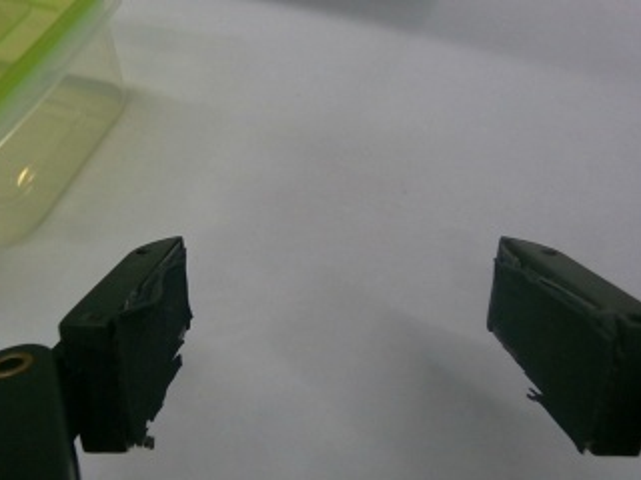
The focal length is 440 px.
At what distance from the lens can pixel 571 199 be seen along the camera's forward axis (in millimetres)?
153

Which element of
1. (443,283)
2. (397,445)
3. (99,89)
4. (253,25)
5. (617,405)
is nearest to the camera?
(617,405)

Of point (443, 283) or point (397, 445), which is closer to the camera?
point (397, 445)

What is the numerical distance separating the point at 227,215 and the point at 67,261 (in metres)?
0.06

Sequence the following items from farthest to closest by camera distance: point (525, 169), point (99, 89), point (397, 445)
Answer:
point (99, 89) > point (525, 169) > point (397, 445)

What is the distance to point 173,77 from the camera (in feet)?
0.63

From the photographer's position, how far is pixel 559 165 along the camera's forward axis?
0.525 feet

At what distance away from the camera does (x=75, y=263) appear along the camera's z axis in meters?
0.15

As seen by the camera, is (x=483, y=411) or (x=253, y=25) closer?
(x=483, y=411)

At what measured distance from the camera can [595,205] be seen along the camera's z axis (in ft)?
0.50

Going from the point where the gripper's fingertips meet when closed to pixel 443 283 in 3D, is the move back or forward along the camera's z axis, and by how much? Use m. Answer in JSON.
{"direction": "forward", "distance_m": 0.027}

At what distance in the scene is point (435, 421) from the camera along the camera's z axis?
0.12m

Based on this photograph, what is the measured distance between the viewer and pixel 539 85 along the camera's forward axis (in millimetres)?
180

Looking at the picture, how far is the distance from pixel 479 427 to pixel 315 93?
13.7 centimetres

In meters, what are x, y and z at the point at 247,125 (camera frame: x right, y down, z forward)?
(-0.030, -0.047, 0.175)

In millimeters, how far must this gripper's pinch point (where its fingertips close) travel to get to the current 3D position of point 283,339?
34

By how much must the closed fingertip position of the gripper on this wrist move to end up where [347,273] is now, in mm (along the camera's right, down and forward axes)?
(5, 4, 30)

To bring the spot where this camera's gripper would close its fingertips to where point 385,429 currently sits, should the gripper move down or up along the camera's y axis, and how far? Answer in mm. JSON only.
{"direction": "down", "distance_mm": 45}

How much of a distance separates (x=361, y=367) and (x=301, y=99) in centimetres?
11.2

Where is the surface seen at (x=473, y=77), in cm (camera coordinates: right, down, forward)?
(6.4, -6.8, 18.3)

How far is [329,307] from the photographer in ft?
0.45

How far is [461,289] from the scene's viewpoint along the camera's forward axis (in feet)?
0.45

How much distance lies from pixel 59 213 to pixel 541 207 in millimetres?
173

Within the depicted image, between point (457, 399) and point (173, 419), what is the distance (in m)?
0.08

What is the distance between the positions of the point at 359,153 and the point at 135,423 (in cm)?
12.4

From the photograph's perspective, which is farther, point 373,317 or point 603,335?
point 373,317

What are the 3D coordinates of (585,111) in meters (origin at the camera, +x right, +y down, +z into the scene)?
(0.103, -0.050, 0.172)
